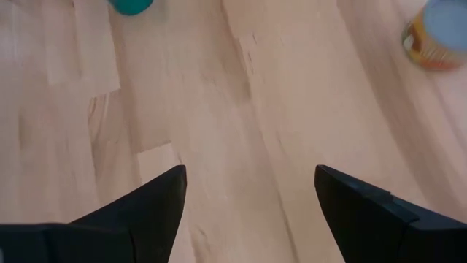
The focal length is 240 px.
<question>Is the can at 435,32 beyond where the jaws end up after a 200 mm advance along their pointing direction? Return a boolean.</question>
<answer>false</answer>
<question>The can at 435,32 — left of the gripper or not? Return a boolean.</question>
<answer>false</answer>
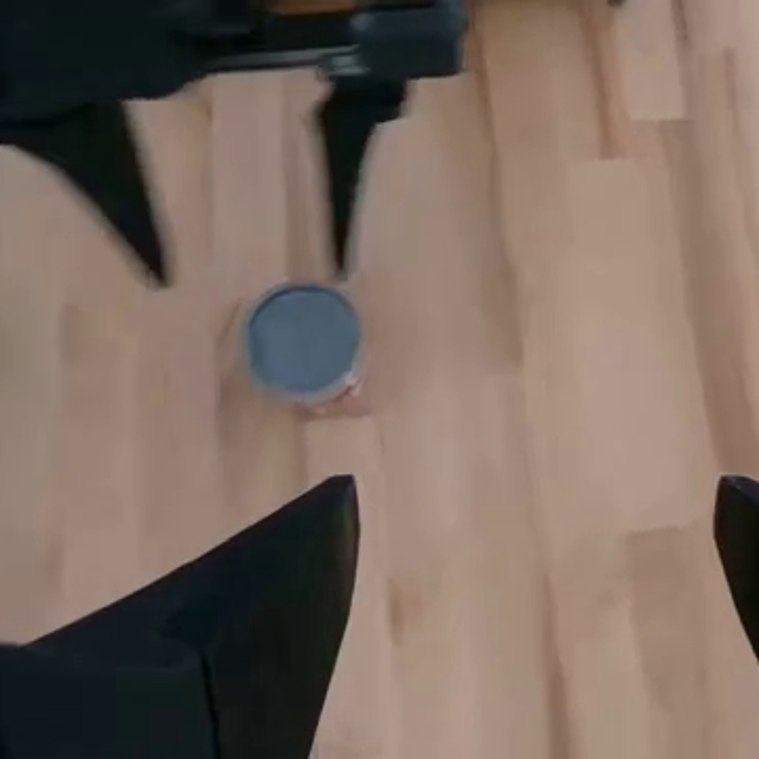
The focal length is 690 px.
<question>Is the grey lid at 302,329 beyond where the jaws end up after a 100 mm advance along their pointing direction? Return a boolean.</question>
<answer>true</answer>
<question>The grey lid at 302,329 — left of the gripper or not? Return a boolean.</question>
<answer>true</answer>
